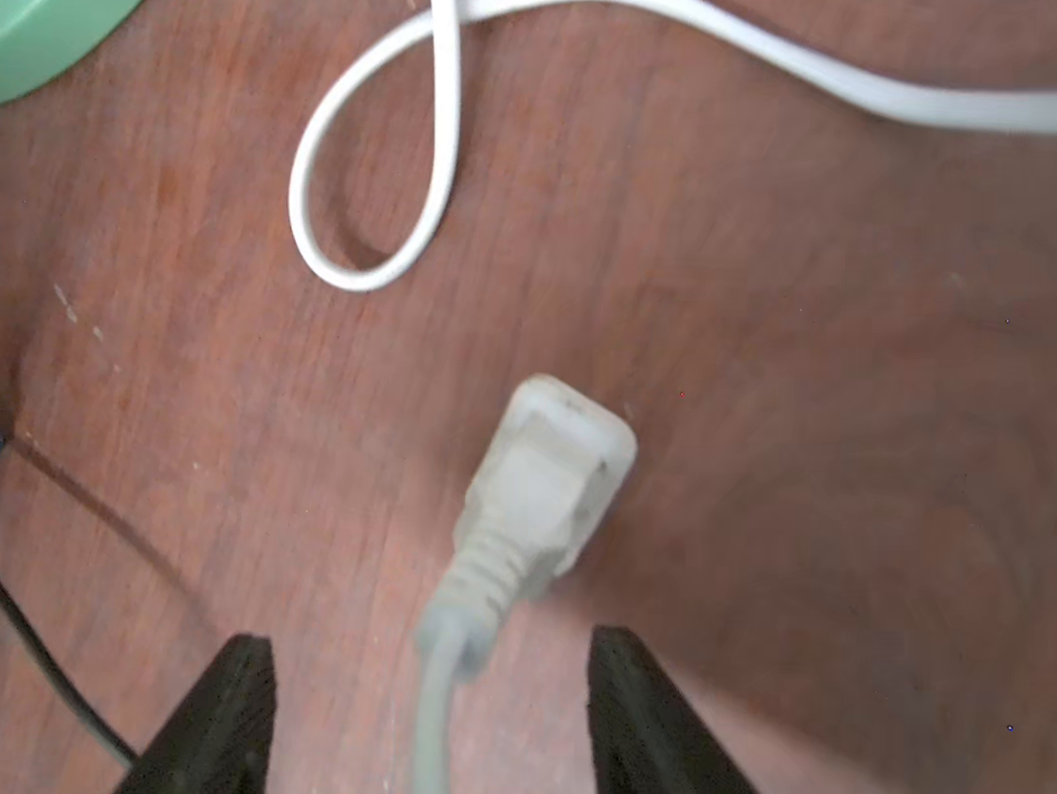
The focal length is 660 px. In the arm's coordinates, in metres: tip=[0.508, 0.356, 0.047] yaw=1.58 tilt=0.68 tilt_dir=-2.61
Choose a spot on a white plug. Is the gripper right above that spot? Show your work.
White plug: at (541, 477)
Going straight down, the gripper lands at: (503, 619)
Error right in the picture ≈ 0.010 m
Error up in the picture ≈ 0.026 m
Picture right, in the arm's axes = (cos(yaw), sin(yaw)) = (cos(1.58), sin(1.58)) = (-0.009, 1.000)
Picture up, in the arm's axes = (-sin(yaw), cos(yaw)) = (-1.000, -0.009)
Move = error right * picture right + error up * picture up = 0.010 * (-0.009, 1.000) + 0.026 * (-1.000, -0.009) = (-0.026, 0.010) m
Target = tip + move = (0.508, 0.356) + (-0.026, 0.010) = (0.482, 0.366) m
Length of the move = sqrt((-0.026)^2 + 0.010^2) = 0.028 m
Lined up (within 0.02 m)? 0.028 >= 0.02, so no
